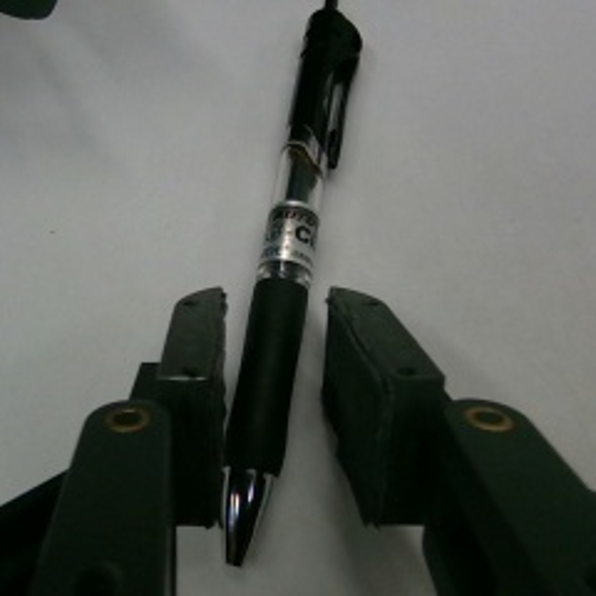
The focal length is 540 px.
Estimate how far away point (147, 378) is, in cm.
8.2
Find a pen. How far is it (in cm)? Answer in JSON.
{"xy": [254, 448], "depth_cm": 9.9}
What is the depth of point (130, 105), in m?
0.153
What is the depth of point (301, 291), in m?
0.112
